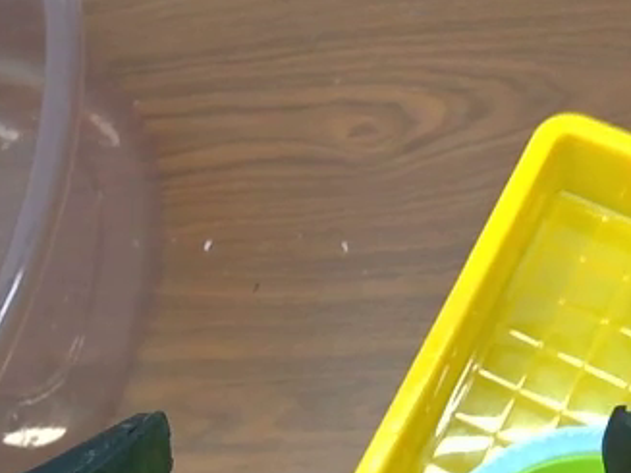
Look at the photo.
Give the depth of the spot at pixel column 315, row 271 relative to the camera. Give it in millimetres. 452 millimetres
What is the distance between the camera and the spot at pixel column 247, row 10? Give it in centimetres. 53.6 centimetres
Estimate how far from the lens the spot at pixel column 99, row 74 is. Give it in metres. 0.543 metres
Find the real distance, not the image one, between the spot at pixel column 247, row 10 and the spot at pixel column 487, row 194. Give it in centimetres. 21.1 centimetres
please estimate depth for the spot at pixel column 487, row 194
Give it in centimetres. 44.6 centimetres
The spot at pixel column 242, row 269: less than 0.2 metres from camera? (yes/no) No
